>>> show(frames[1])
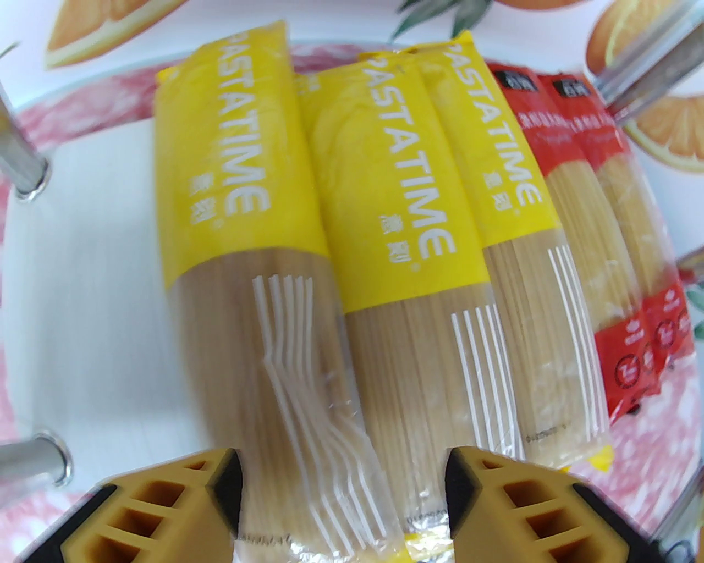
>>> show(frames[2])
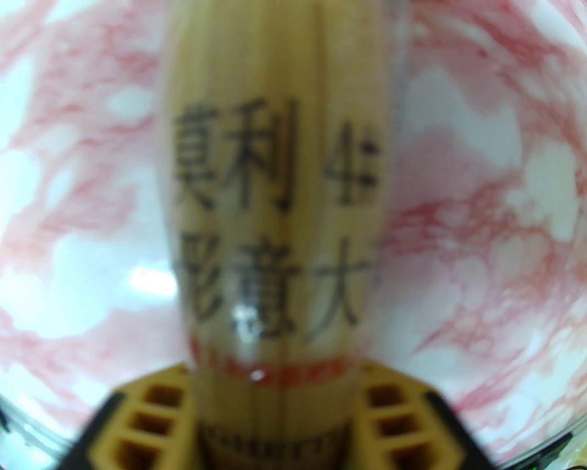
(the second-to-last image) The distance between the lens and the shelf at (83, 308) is fifteen centimetres.
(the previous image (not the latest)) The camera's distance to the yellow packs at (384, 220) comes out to sixteen centimetres.
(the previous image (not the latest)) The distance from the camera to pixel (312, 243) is fourteen centimetres.
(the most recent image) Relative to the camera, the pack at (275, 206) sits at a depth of five centimetres.
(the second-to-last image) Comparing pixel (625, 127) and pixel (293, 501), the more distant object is pixel (625, 127).
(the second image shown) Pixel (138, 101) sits eight centimetres from the camera.
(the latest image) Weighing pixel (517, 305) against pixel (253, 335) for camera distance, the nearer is pixel (253, 335).
